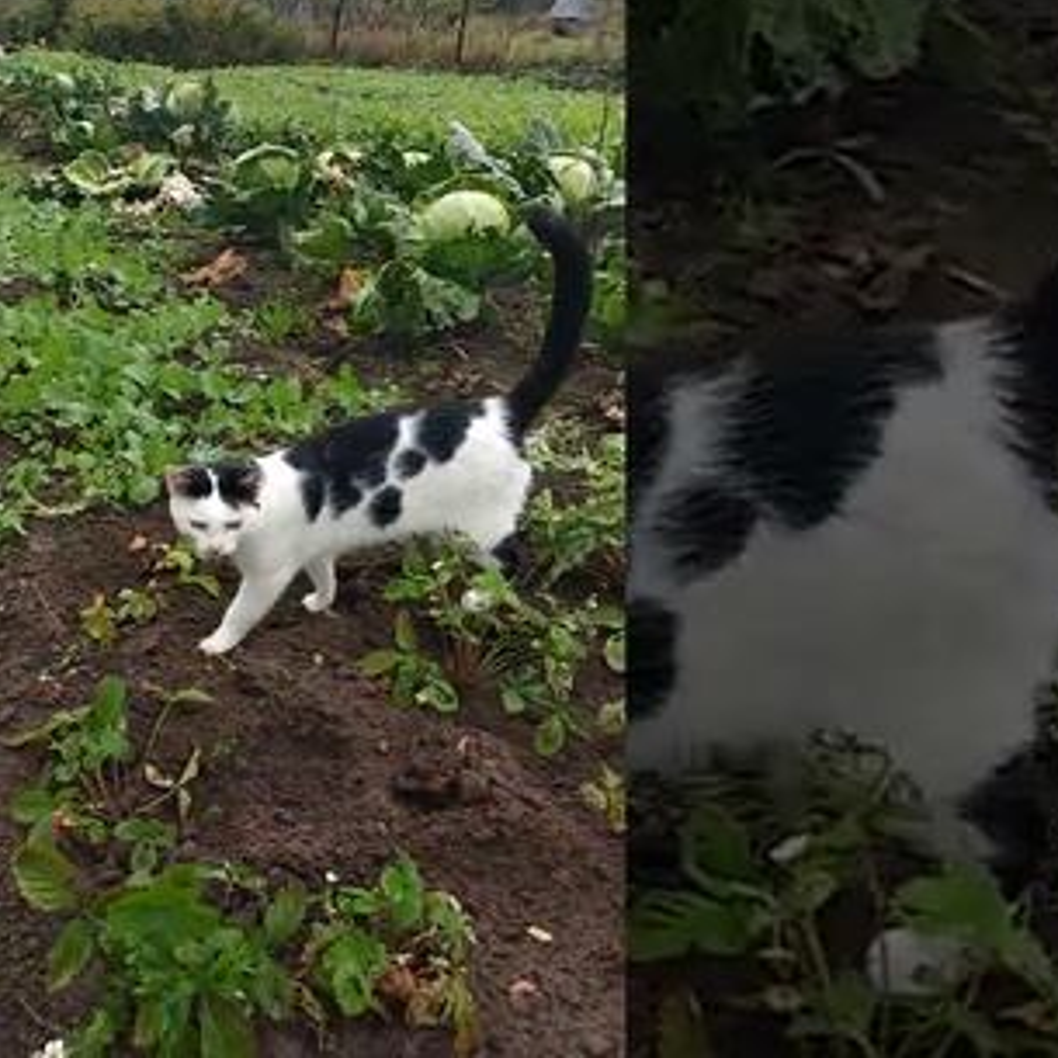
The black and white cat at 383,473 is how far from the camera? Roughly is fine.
3.7m
